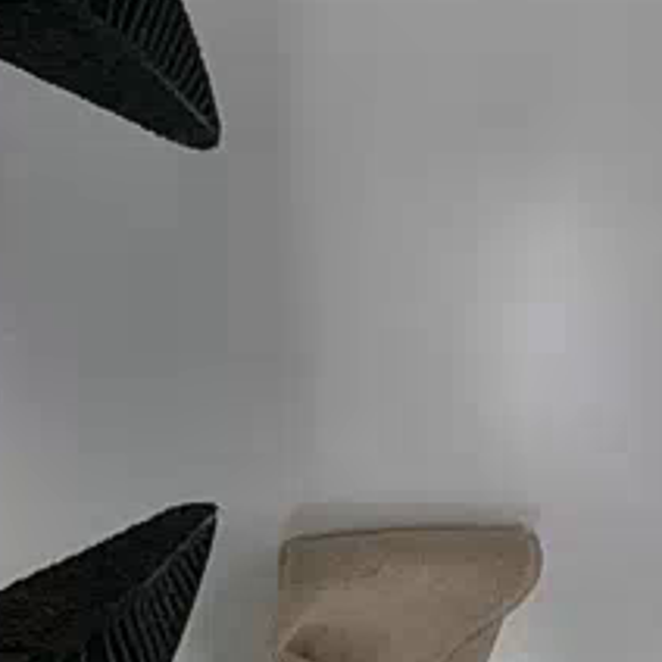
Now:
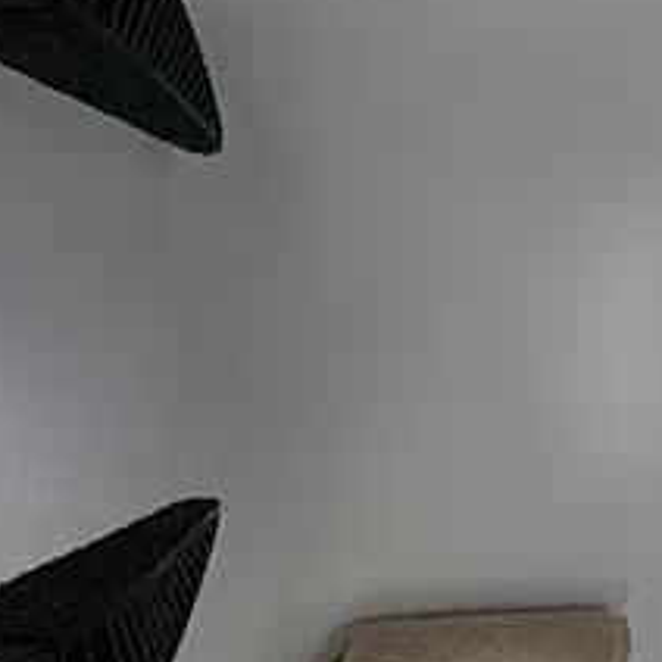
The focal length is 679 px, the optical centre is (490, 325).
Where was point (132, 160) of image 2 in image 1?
[31, 129]
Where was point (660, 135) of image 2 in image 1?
[499, 100]
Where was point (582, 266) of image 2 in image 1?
[445, 217]
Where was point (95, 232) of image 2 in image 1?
[0, 195]
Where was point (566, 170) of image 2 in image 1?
[420, 131]
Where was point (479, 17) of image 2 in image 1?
[329, 0]
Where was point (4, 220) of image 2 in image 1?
out of view
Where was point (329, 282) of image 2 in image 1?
[219, 236]
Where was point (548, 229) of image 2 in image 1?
[410, 184]
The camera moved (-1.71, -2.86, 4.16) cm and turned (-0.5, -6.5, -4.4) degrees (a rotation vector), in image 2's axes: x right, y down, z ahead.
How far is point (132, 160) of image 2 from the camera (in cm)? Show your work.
Match in image 1: (31, 129)
Lens distortion: too large to triangulate
Estimated depth ≈ 18.2 cm
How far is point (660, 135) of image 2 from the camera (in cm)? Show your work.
Match in image 1: (499, 100)
Lens distortion: small
Corrected for the turn = (499, 100) rotated by (0.5, 6.5, 4.4) degrees = (594, 96)
Shift in x = 594 - 660 = -66 px
Pixels from centre = 594 - 490 = 104 px
Depth = (focal length · move right - pixels from centre · move ahead) / shift = (679 · (-1.71) - 104 · 4.16) / (-66) = (-1161.09 - 432.64) / (-66) = -1593.73 / (-66) = 24.1 cm
